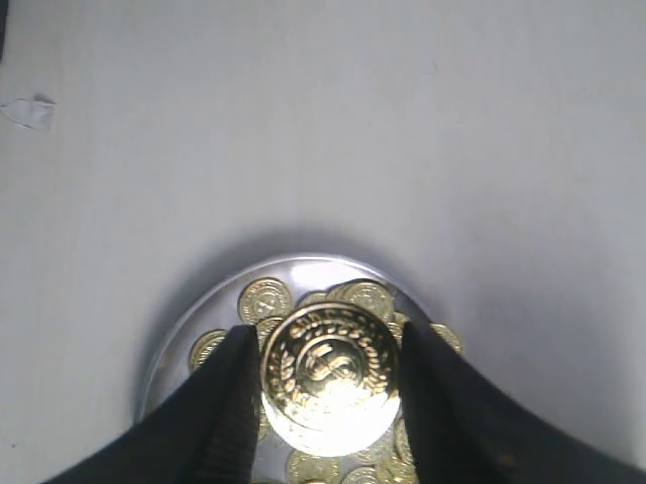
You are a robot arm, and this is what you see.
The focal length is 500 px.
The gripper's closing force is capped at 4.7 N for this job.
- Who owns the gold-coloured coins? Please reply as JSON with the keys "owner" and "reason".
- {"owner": null, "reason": "The photo doesn't show who the coins belong to."}
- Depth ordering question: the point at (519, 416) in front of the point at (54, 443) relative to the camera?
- yep
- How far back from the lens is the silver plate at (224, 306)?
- 0.312 m
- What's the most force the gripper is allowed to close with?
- 4.7 N
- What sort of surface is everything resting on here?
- A plain, pale grey surface
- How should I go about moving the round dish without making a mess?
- Keep it level and lift it slowly so the loose coins don't slide off.
